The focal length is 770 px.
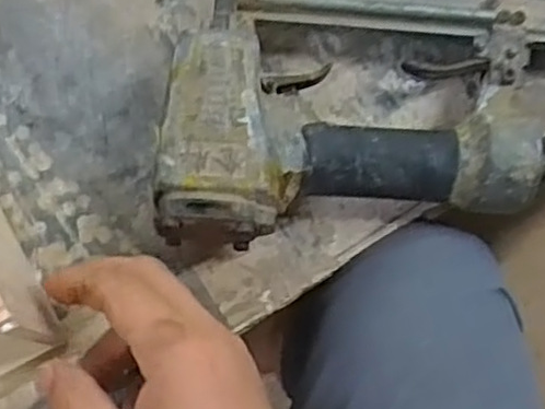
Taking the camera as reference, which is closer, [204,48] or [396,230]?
[204,48]

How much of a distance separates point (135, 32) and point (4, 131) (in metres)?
0.09

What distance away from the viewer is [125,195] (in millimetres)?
423

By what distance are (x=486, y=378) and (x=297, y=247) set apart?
11.9 cm

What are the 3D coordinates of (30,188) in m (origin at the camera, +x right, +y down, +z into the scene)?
(-0.134, -0.009, 0.420)

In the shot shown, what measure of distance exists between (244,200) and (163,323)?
0.258 feet

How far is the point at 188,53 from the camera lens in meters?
0.38

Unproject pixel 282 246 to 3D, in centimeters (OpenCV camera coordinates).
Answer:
(0.5, 2.3, 42.2)

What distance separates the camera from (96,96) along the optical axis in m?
0.43

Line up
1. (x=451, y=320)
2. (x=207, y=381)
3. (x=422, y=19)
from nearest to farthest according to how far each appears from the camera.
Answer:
(x=207, y=381) < (x=451, y=320) < (x=422, y=19)

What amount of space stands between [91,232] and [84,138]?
0.175 feet

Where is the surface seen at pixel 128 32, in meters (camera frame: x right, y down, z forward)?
(-0.082, -0.097, 0.443)

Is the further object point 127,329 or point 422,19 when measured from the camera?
point 422,19

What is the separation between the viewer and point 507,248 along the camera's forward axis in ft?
3.60

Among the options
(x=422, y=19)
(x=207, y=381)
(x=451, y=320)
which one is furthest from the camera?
(x=422, y=19)

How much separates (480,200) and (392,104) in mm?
82

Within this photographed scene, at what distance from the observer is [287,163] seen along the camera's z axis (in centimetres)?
38.6

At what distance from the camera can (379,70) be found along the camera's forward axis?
1.458 feet

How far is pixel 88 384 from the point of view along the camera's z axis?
32.9 cm

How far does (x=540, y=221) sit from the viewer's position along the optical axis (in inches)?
40.68

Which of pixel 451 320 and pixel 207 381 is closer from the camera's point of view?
pixel 207 381

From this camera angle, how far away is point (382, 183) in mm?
391

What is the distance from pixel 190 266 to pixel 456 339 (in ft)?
0.47
